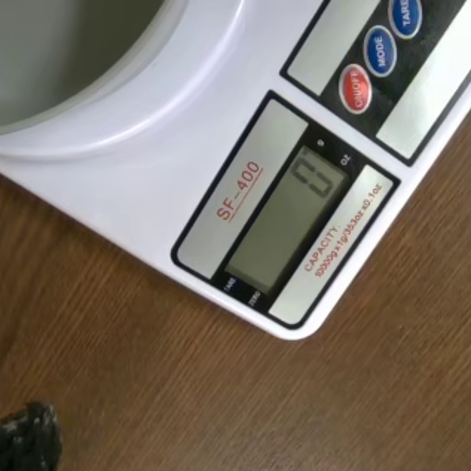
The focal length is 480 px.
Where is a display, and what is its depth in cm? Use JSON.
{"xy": [303, 195], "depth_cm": 17.1}
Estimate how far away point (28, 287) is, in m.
0.20
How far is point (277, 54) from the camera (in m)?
0.16
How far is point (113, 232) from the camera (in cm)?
16.8
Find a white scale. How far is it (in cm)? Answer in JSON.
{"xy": [241, 162], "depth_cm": 16.5}
